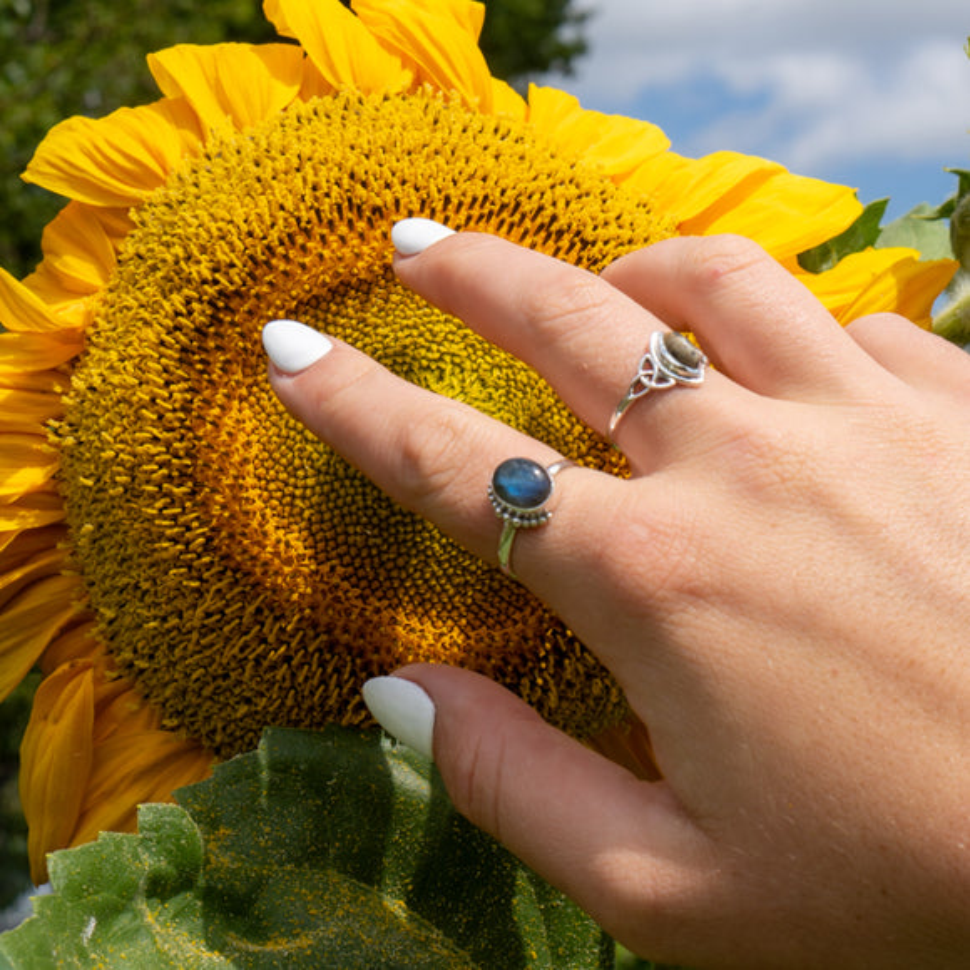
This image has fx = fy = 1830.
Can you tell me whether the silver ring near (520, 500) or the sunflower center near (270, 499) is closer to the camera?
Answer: the silver ring
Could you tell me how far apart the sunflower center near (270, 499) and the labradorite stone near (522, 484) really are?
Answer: 6.7 cm
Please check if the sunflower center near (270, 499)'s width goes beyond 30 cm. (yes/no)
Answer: no
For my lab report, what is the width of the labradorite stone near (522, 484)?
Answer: 0.8 cm
